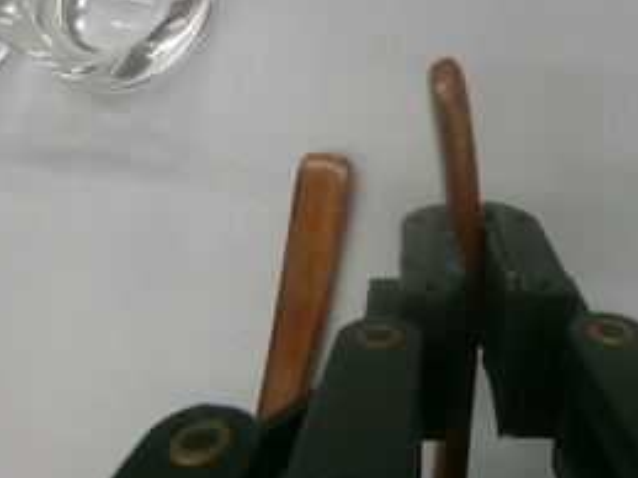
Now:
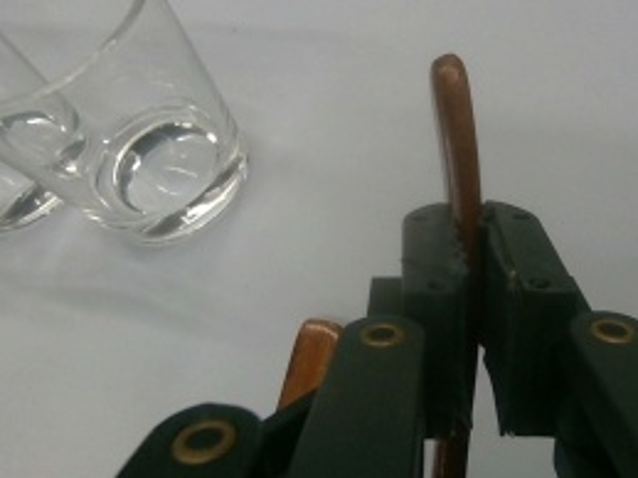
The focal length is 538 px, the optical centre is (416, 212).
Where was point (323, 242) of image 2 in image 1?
[316, 67]
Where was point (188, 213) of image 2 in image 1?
[154, 50]
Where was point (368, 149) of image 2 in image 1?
out of view
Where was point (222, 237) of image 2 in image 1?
[198, 74]
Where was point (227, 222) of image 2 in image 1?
[201, 56]
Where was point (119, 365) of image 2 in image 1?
[109, 227]
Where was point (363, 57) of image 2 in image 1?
out of view
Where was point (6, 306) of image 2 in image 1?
out of view
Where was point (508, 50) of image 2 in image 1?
out of view
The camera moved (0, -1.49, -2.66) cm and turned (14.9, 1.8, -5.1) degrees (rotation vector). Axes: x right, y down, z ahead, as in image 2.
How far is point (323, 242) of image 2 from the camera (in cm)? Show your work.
In image 1: (316, 67)
Lens distortion: small
Without the rotation = (316, 67) rotated by (-14.9, -1.8, 5.1) degrees = (309, 201)
Shift in y = 201 − 242 = -41 px
Pixels from centre = 201 − 212 = -11 px
Depth = (focal length × move down − pixels from centre × move ahead) / shift = (538 × (-1.49) − (-11) × (-2.66)) / (-41) = (-801.62 − 29.26) / (-41) = -830.88 / (-41) = 20.3 cm
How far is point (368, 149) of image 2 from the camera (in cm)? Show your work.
In image 1: out of view, so can't triangulate
Depth ≈ 21.5 cm
